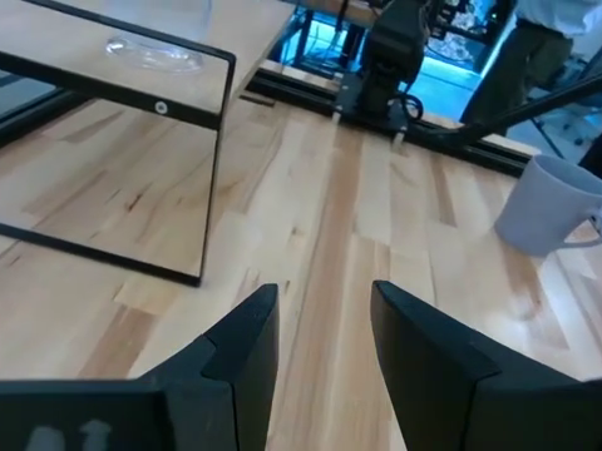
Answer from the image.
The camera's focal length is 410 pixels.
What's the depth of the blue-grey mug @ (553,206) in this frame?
46.3 cm.
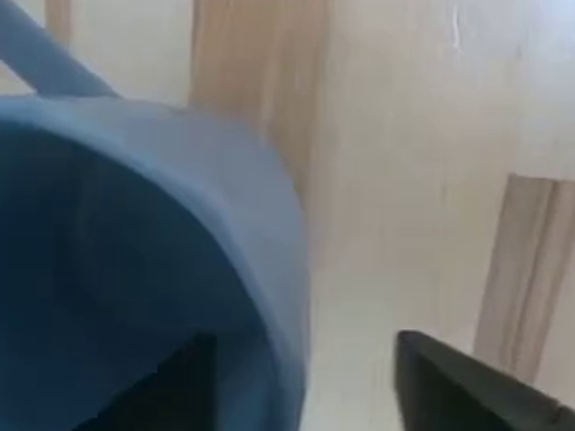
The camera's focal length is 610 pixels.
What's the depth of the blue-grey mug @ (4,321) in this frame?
12.8 cm.
